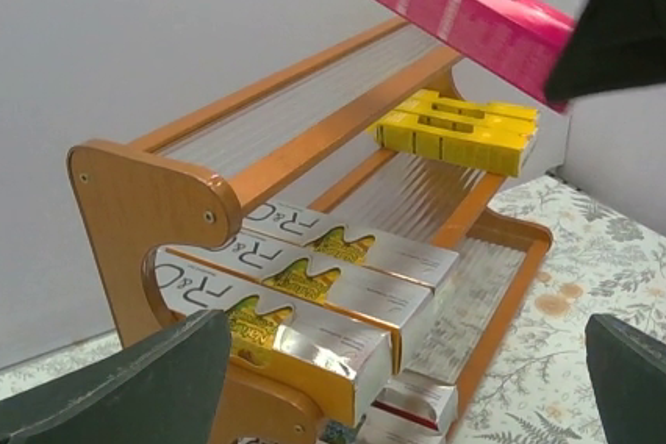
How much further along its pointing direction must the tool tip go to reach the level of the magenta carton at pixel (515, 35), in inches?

That'd be 8.7 in.

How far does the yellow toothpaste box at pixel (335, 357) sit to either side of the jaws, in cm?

I'd say 4.2 cm to the left.

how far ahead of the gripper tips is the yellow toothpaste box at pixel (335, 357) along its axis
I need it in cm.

9.4 cm in the pointing direction.

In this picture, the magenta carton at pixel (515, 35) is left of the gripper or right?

It's right for the magenta carton at pixel (515, 35).

